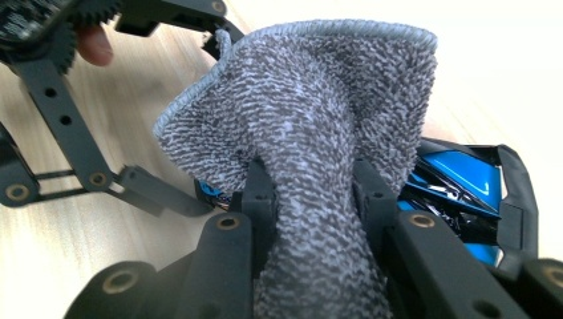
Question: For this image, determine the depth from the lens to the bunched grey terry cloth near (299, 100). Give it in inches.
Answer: 3.2 in

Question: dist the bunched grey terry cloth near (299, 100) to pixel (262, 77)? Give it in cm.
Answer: 1.3 cm

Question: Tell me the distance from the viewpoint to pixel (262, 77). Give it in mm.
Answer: 84 mm

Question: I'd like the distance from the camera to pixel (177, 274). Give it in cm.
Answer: 6.2 cm

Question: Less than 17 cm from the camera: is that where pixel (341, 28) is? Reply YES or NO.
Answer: YES

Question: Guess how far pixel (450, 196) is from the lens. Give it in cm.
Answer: 12.1 cm

